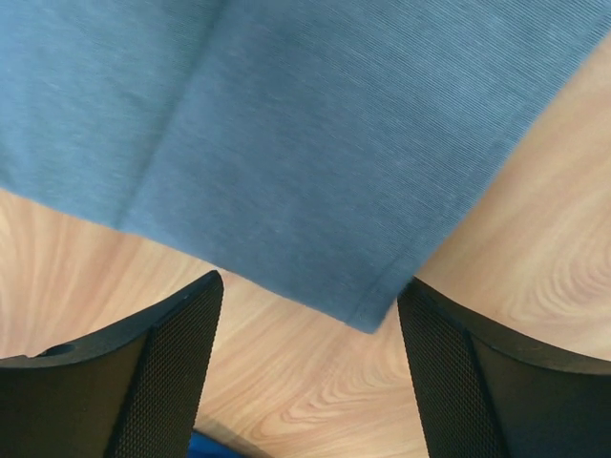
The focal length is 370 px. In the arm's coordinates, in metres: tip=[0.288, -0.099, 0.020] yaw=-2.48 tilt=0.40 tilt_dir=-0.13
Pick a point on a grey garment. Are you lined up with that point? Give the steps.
Grey garment: at (302, 143)
Going straight down, the gripper lands at: (311, 278)
Offset right in the image ≈ -0.005 m
Offset up in the image ≈ 0.056 m
Image right, in the arm's axes = (cos(yaw), sin(yaw)) = (cos(-2.48), sin(-2.48)) = (-0.789, -0.614)
Image up, in the arm's axes = (-sin(yaw), cos(yaw)) = (0.614, -0.789)
Move = offset right × image right + offset up × image up = -0.005 × (-0.789, -0.614) + 0.056 × (0.614, -0.789) = (0.038, -0.041) m
Goal = tip + move = (0.288, -0.099) + (0.038, -0.041) = (0.326, -0.140) m
Length of the move = √(0.038² + (-0.041)²) = 0.056 m
Lined up (within 0.02 m)? 0.056 ≥ 0.02, so no
